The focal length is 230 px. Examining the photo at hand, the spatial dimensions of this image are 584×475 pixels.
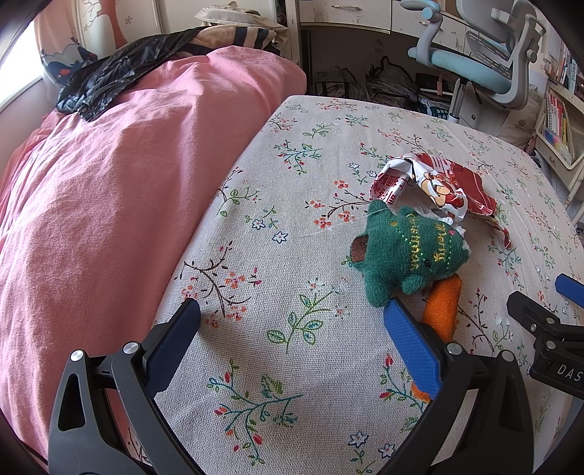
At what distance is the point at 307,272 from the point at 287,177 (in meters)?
0.09

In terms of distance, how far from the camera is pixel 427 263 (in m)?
0.10

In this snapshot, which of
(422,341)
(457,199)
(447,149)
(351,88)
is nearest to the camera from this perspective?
(422,341)

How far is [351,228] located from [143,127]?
210 mm

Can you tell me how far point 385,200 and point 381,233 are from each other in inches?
1.26

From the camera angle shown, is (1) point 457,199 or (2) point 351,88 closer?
(1) point 457,199

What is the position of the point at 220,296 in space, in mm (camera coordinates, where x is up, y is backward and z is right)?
(-31, -120, -39)

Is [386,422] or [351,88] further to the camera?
[351,88]

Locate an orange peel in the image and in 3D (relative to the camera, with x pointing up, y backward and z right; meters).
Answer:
(444,311), at (-0.035, -0.089, 0.077)

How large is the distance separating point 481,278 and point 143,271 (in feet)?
0.75

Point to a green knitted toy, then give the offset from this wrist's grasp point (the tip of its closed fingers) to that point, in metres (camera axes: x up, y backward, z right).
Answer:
(405, 251), offset (0.029, 0.029, 0.058)

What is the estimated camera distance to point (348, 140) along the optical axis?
0.21m

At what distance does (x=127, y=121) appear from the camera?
7.20 inches

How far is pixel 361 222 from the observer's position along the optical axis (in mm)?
149

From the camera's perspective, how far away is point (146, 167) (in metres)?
0.15

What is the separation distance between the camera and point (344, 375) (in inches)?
3.64

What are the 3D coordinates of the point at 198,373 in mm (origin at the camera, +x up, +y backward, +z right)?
(-68, -93, -46)

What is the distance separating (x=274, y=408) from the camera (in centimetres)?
8.3

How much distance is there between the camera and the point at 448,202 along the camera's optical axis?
0.332ft
